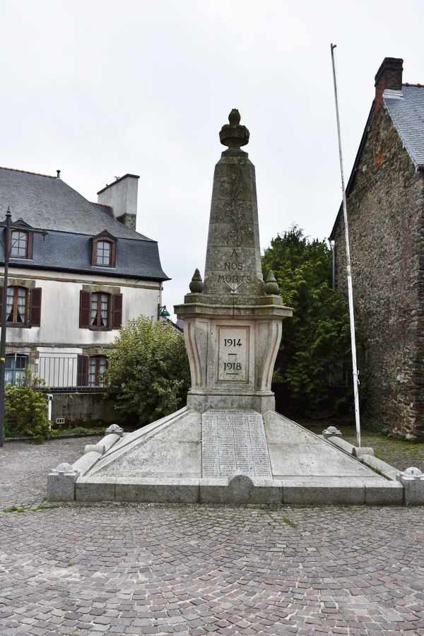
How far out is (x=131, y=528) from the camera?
5562 millimetres

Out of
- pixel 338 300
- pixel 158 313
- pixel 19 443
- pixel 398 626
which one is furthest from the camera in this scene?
pixel 158 313

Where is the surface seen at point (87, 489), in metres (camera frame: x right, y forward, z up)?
(-1.51, 6.51, -2.08)

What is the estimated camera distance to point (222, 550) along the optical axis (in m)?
4.99

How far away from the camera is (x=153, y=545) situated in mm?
5051

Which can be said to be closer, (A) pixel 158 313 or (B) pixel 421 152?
(B) pixel 421 152

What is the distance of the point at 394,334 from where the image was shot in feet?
49.9

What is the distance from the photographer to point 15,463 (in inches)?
370

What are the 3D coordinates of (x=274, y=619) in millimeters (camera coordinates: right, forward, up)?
(433, 3709, -2088)

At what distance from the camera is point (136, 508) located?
629 cm

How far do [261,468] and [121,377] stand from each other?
7.56 m

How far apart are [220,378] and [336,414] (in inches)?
410

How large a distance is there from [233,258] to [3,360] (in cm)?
629

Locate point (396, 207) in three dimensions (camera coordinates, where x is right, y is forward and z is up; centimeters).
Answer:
(529, 1533, 317)

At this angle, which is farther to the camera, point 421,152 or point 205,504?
point 421,152

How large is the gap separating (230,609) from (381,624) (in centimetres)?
104

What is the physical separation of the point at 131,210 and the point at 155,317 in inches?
226

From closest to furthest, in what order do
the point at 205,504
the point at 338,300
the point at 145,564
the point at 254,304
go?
the point at 145,564
the point at 205,504
the point at 254,304
the point at 338,300

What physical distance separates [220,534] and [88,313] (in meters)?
17.4

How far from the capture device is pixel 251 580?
4.32 metres

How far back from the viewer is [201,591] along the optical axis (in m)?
4.11

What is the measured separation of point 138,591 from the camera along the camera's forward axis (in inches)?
161

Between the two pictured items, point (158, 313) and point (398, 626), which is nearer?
point (398, 626)
